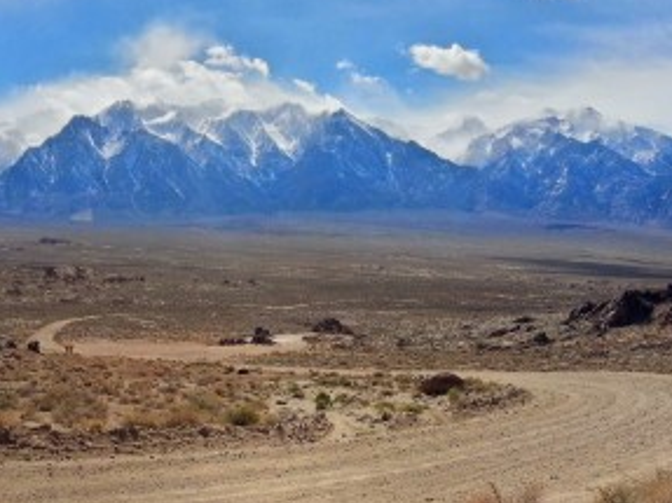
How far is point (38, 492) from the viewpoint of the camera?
1470cm

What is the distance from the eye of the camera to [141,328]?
72.2 m

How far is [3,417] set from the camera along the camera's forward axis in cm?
2041

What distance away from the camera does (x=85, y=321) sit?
75353 millimetres

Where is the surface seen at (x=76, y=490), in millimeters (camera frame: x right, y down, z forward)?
(-3157, 2907, 15072)

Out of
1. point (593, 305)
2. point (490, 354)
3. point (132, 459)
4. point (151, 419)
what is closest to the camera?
point (132, 459)

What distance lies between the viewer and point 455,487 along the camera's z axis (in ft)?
57.8

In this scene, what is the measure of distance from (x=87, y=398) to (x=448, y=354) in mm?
34552

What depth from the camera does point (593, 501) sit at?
620 inches

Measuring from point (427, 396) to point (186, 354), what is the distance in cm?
2686

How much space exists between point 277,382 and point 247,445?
48.3 ft

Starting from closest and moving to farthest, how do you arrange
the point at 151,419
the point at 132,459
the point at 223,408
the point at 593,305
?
the point at 132,459 → the point at 151,419 → the point at 223,408 → the point at 593,305

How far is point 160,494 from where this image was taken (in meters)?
15.3

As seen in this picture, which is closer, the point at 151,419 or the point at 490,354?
the point at 151,419

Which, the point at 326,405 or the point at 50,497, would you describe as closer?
the point at 50,497

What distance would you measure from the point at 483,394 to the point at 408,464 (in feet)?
45.0

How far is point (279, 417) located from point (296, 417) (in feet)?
1.40

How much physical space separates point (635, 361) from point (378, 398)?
2296 cm

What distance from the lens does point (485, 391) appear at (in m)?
34.1

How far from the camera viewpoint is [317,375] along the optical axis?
132 feet

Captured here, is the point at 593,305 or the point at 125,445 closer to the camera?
the point at 125,445

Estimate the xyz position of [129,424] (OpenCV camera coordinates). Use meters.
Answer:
(-3.43, 2.88, 20.74)
